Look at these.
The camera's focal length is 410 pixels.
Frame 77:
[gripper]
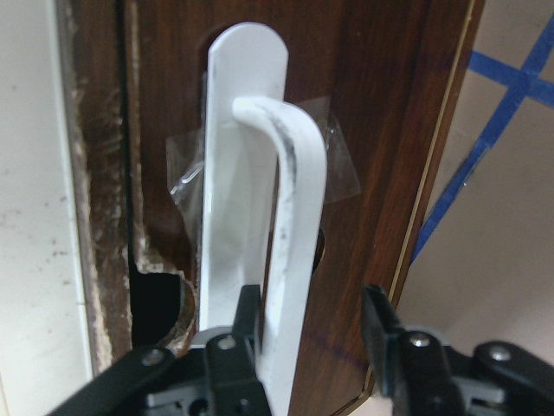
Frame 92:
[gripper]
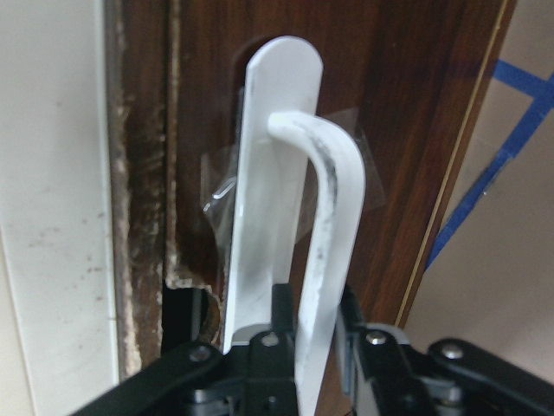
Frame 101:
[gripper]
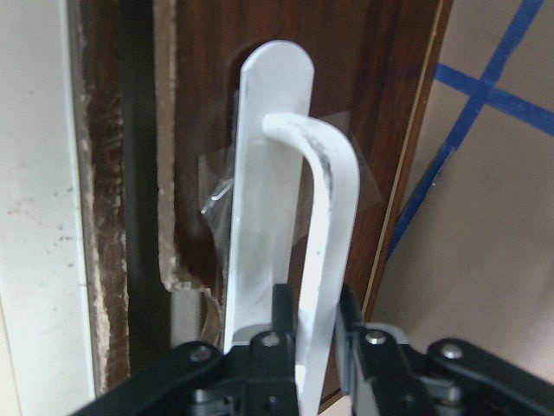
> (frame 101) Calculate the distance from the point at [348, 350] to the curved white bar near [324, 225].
The estimated distance from the curved white bar near [324, 225] to the point at [348, 350] is 43 millimetres.
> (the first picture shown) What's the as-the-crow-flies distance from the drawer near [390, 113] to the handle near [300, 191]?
The drawer near [390, 113] and the handle near [300, 191] are 105 millimetres apart.
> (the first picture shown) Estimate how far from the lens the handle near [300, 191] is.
The camera's distance to the handle near [300, 191] comes out to 112 millimetres.
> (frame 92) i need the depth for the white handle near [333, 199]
Seen from the camera, the white handle near [333, 199] lies at a depth of 110 millimetres.
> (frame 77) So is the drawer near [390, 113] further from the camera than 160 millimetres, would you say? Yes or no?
Yes
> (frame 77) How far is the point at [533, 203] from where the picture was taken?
The camera sees the point at [533, 203] at a depth of 215 millimetres.
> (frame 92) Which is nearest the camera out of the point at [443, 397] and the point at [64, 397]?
Of the point at [443, 397] and the point at [64, 397], the shallower in depth is the point at [443, 397].
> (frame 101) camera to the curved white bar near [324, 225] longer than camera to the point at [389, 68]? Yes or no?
No
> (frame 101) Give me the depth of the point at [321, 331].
The z-distance from the camera to the point at [321, 331] is 128 millimetres.
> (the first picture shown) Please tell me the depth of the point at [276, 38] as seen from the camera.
The depth at the point at [276, 38] is 126 millimetres.
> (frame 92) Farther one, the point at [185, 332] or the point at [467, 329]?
Between the point at [467, 329] and the point at [185, 332], the one that lies farther from the camera is the point at [467, 329].
